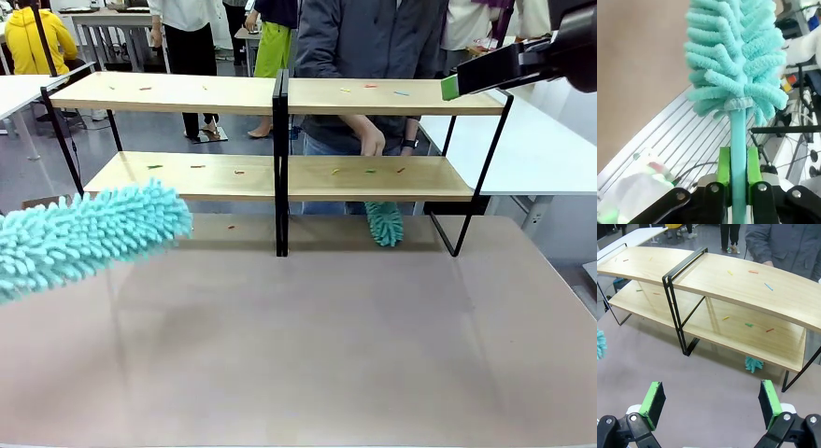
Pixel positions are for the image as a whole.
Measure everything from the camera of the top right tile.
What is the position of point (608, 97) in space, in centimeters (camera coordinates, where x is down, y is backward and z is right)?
(-2.4, -34.3, -17.6)

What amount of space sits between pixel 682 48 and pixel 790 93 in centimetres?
77.5

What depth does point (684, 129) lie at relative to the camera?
647 mm

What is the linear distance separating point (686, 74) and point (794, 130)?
36.5 centimetres

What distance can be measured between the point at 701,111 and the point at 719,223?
0.227ft

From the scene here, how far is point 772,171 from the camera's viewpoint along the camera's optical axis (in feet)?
2.655

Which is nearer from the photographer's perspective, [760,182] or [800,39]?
[760,182]

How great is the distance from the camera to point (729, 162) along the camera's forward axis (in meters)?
0.134

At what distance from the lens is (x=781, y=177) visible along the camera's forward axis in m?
0.885

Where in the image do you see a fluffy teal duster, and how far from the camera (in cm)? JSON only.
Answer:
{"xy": [732, 39], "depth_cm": 12.0}

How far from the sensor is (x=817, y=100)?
7.661 ft

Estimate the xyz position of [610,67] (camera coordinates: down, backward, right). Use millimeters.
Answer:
(-77, -344, -177)

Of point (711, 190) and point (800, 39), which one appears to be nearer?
point (711, 190)

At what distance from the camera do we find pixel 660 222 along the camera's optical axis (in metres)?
0.097

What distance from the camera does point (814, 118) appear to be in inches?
47.41

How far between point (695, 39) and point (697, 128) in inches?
22.22

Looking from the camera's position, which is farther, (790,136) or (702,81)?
(790,136)

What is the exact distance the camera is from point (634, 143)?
0.525m
